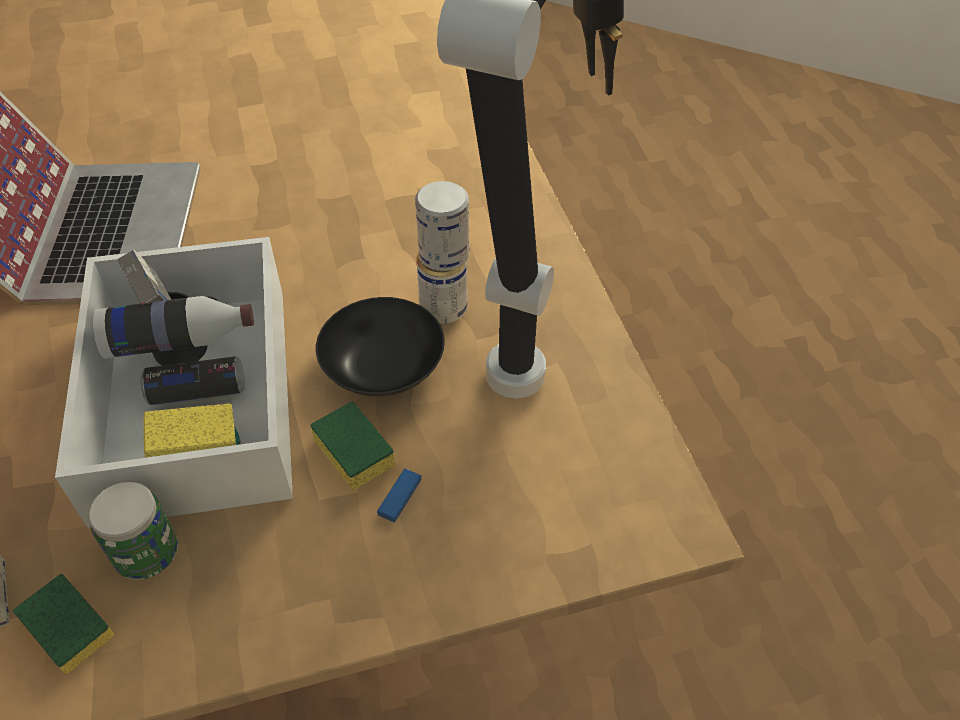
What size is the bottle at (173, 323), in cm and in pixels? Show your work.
Actual size ≈ 20.5 cm
Edges: (94, 334), (252, 314)
Size in the image = √((252 - 94)² + (334 - 314)²) = 159 px
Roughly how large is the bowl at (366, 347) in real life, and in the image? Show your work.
Actual size ≈ 18.3 cm
Edges: (316, 347), (443, 347)
Size in the image = 443 - 316 = 127 px
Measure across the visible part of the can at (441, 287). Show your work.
Actual size ≈ 7.1 cm
Edges: (418, 288), (466, 287)
Size in the image = √((466 - 418)² + (288 - 287)²) = 48 px
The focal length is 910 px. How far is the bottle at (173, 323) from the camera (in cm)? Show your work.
Distance = focal length × actual size / size in the image = 910 × 20.5 / 159 = 117.3 cm
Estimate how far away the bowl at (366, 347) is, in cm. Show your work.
Distance = focal length × actual size / size in the image = 910 × 18.3 / 127 = 131.1 cm
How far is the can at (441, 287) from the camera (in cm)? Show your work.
Distance = focal length × actual size / size in the image = 910 × 7.1 / 48 = 134.6 cm
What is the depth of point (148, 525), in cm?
106.6
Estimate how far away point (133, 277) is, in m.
1.24
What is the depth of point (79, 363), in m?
1.19
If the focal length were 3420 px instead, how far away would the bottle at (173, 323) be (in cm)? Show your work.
Distance = focal length × actual size / size in the image = 3420 × 20.5 / 159 = 440.9 cm
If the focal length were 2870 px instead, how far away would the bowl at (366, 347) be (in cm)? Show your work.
Distance = focal length × actual size / size in the image = 2870 × 18.3 / 127 = 413.6 cm
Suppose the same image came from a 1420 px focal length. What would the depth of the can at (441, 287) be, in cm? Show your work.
Distance = focal length × actual size / size in the image = 1420 × 7.1 / 48 = 210.0 cm
